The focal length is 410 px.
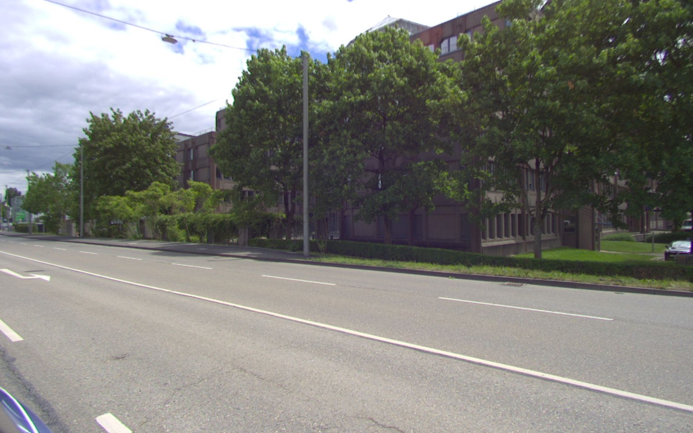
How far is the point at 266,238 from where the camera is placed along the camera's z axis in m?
30.9

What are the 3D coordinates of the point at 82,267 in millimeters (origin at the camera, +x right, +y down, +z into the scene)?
(-9835, 1852, 15632)

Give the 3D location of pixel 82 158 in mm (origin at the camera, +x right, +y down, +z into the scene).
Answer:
(-28787, -6210, 45710)

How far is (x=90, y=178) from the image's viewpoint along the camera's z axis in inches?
1873

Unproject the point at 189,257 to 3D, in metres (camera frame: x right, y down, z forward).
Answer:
(-8.09, 2.03, 21.46)

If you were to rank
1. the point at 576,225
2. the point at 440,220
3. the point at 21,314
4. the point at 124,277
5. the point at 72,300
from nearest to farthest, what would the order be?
the point at 21,314 < the point at 72,300 < the point at 124,277 < the point at 440,220 < the point at 576,225

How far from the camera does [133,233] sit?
127 feet

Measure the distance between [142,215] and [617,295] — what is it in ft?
120

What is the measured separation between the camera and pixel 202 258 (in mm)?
20263

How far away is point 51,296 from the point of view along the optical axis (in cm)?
898

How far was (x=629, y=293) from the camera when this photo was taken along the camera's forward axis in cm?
870

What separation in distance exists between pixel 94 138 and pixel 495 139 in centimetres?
4566

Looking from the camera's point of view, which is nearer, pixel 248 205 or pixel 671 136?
pixel 671 136

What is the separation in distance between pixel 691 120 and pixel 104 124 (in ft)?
165

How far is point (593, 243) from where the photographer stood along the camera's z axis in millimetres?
37147

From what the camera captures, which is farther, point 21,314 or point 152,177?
point 152,177

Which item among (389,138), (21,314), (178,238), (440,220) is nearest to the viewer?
(21,314)

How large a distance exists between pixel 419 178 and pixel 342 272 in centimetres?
791

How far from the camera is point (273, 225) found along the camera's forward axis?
30.5 meters

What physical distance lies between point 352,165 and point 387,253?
5027 millimetres

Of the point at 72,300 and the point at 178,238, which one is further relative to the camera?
the point at 178,238

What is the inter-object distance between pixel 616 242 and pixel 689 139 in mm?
31886

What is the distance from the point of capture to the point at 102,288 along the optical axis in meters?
10.1
